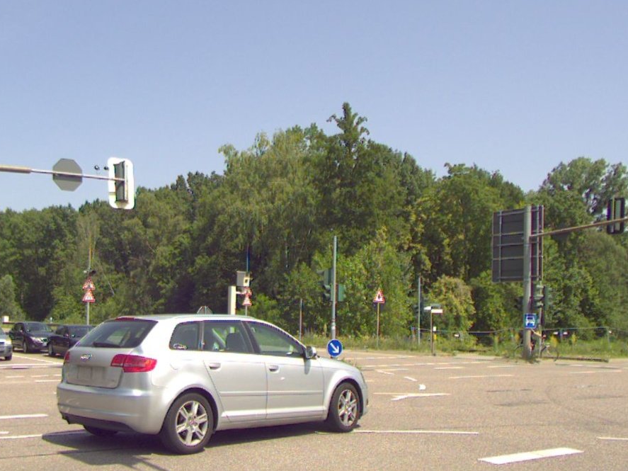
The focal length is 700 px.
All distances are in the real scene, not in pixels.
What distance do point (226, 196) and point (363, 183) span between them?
16.4 m

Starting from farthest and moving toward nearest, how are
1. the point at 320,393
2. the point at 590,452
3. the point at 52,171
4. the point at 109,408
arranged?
the point at 52,171 → the point at 320,393 → the point at 590,452 → the point at 109,408

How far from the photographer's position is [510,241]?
33299 millimetres

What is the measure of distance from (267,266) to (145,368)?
2621 inches

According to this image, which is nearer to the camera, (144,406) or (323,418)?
(144,406)

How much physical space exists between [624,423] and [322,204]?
205 ft

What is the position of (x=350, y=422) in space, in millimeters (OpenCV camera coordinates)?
(471, 2343, 9214)

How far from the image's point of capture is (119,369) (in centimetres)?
635

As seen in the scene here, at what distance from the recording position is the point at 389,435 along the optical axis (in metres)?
8.35

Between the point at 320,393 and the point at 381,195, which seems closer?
the point at 320,393

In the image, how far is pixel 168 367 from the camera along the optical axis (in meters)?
6.79

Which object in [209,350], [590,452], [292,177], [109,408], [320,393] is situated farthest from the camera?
[292,177]

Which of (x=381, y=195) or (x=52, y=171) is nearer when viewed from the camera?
(x=52, y=171)

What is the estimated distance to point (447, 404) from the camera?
39.8 feet

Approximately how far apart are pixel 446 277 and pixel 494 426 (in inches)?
2520

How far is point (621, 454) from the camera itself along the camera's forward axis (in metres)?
7.86

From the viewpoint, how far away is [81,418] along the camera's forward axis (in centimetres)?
619

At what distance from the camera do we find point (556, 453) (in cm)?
770

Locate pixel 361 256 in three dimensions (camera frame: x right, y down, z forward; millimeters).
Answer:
(3335, 1533, 53580)

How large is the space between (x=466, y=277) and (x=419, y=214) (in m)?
9.47

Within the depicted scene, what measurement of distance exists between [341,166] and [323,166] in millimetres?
2062

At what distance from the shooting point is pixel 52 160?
19.2 m

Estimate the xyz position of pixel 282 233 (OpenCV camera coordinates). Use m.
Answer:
(-3.57, -0.24, 75.96)
